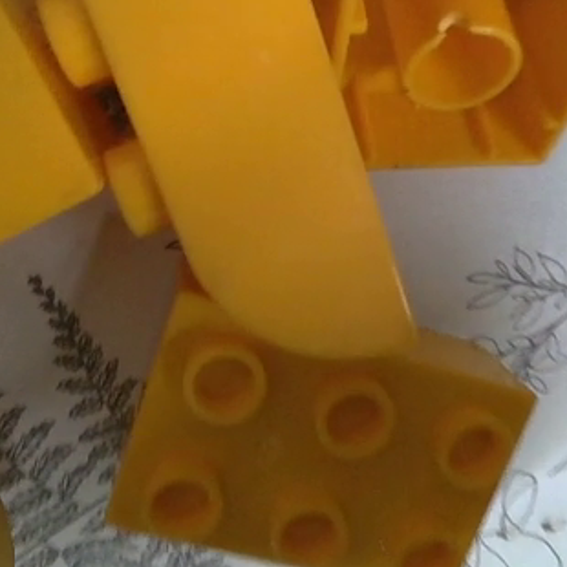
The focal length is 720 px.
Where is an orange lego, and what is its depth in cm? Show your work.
Pixel: (324, 452)
Endpoints: (142, 400), (500, 481)
Span in the image = sqrt((500 - 142)^2 + (481 - 400)^2) = 367 px
Physical span: about 4.5 cm
Depth = focal length * physical span / span in the image = 720 * 4.5 / 367 = 8.8 cm
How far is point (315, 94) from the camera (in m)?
0.066
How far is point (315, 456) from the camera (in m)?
0.086
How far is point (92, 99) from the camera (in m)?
0.075
